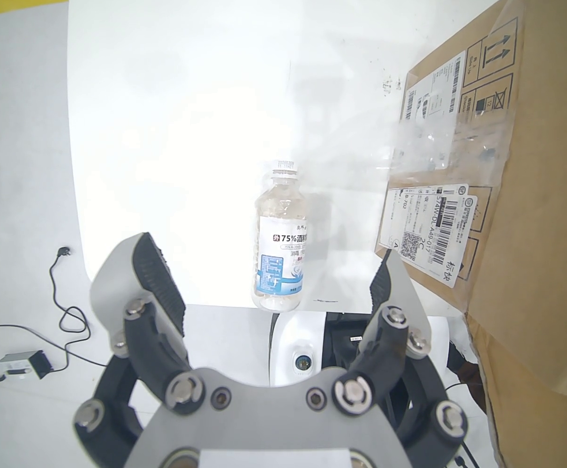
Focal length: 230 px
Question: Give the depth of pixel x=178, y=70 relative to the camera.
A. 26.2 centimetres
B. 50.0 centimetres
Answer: A.

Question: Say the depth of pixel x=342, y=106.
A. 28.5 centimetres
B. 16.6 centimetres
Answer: A.

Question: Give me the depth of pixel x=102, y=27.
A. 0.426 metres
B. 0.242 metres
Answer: B.

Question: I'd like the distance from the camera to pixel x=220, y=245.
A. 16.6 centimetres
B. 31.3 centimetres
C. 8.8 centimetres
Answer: B.

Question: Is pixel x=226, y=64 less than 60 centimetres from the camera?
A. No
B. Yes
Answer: B.

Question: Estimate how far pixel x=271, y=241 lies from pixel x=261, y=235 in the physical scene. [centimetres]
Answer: 1.4 centimetres.

